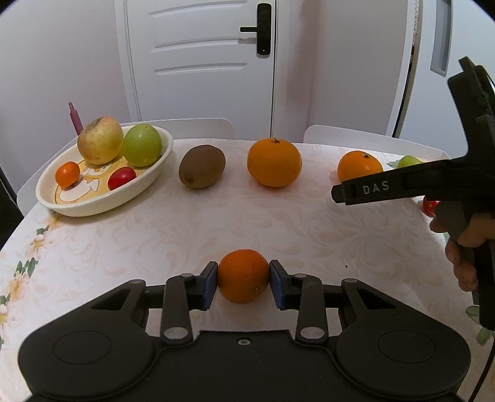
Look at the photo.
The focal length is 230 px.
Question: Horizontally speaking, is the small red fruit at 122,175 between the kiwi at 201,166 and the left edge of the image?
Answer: yes

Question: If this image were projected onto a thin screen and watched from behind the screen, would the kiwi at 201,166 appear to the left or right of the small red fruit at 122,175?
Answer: left

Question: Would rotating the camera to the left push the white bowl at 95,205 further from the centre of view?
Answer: no

